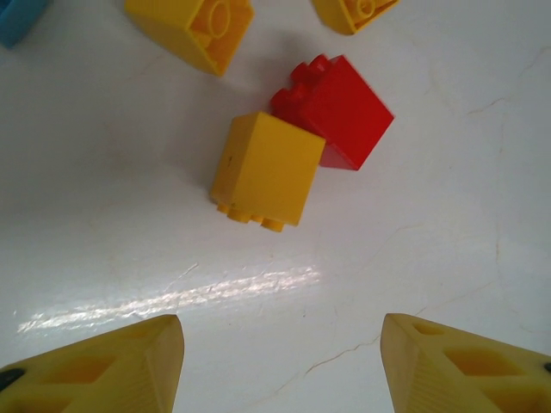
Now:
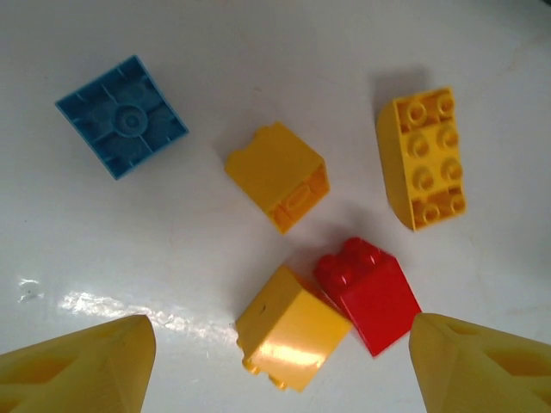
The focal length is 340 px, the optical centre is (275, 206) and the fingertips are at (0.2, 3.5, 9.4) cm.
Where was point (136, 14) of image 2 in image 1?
out of view
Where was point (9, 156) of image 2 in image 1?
out of view
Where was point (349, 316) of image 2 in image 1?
[319, 132]
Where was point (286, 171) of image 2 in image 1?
out of view
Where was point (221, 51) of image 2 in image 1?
out of view
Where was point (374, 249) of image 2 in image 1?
[320, 57]
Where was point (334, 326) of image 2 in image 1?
[308, 142]
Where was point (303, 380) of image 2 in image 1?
[296, 210]
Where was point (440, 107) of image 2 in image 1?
out of view
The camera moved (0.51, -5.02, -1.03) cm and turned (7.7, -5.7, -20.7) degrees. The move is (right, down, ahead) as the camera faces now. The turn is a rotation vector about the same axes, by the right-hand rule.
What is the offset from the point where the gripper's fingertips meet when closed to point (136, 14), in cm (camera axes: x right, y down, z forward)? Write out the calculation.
Match in image 1: out of view, so can't triangulate
Depth by eye ≈ 13.4 cm
Right of the camera ≈ -5.6 cm
Down from the camera ≈ -7.7 cm
From the fingertips = (right, down, depth) − fingertips = (-5.6, -7.7, 13.4) − (0.2, 3.5, 9.4) = (-5.8, -11.2, 4.0) cm
Would the fingertips close on that exact spot? no
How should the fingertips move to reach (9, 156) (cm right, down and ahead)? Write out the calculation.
Match in image 1: out of view, so can't triangulate
Depth by eye ≈ 13.0 cm
Right of the camera ≈ -10.4 cm
Down from the camera ≈ -1.9 cm
From the fingertips = (right, down, depth) − fingertips = (-10.4, -1.9, 13.0) − (0.2, 3.5, 9.4) = (-10.6, -5.4, 3.6) cm
Would the fingertips close on that exact spot? no
